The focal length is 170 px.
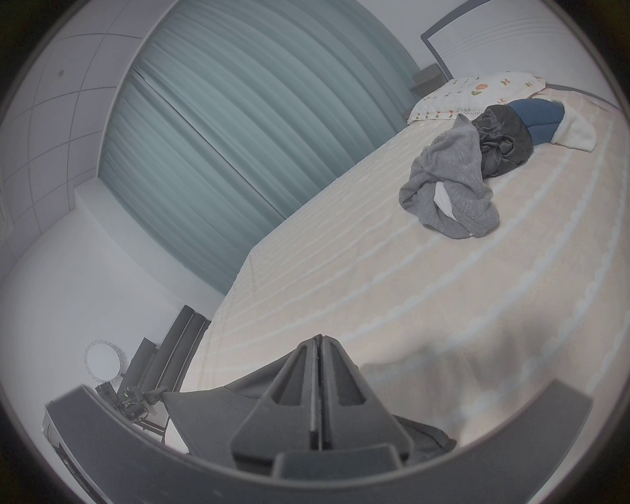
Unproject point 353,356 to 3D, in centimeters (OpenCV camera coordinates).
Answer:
(5.7, 15.2, 22.2)

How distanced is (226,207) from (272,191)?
1.806 feet

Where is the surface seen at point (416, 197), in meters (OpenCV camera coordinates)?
(0.221, -0.118, 0.326)

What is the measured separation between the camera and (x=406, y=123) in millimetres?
1060

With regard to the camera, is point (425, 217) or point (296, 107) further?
point (296, 107)

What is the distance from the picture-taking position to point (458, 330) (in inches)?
5.86

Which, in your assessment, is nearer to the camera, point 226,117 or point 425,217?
point 425,217

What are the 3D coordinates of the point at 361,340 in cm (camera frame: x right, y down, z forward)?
(7.0, 13.2, 23.3)

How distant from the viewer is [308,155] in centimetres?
125.0

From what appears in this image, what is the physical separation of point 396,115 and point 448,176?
1.31 metres

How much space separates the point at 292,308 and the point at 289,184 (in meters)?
1.23

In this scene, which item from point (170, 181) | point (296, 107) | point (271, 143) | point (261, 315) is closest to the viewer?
point (261, 315)

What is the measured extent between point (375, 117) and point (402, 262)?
132.3 cm

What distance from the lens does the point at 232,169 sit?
135.7cm

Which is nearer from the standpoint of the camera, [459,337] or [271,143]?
[459,337]

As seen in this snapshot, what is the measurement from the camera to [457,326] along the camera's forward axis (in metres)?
0.15

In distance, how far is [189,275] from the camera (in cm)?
216.4

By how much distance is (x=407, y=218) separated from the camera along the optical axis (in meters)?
0.34

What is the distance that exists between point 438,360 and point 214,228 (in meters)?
2.11

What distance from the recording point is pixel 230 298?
928mm

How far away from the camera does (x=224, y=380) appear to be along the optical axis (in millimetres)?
395

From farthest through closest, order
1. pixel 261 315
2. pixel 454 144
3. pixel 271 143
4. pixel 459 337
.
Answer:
pixel 271 143 → pixel 261 315 → pixel 454 144 → pixel 459 337

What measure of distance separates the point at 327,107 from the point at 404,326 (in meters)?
1.43
